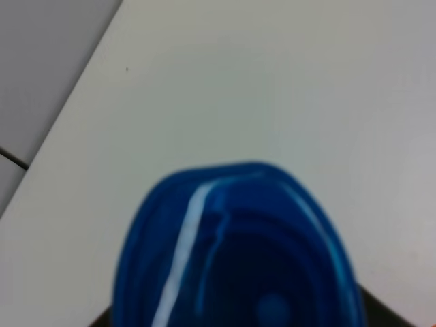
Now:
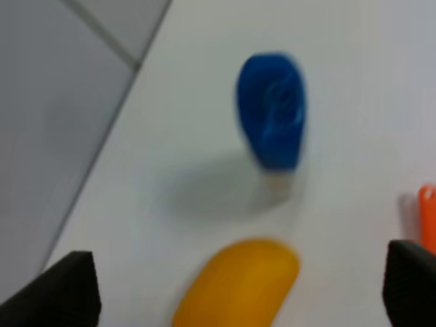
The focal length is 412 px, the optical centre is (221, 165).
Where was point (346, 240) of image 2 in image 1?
out of view
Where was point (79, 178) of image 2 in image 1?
out of view
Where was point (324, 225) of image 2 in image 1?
out of view
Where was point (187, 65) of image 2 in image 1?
[104, 154]
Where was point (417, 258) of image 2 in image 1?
on the gripper
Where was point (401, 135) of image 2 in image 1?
[400, 243]
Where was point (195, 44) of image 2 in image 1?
[116, 126]
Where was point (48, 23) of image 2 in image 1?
out of view
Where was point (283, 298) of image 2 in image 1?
out of view
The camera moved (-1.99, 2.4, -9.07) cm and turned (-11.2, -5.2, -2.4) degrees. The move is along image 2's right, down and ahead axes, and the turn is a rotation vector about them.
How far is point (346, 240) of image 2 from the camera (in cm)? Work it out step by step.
In image 1: out of view, so can't triangulate
Depth ~ 27.7 cm
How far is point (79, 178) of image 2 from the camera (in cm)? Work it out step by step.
In image 1: out of view, so can't triangulate
Depth ~ 40.1 cm
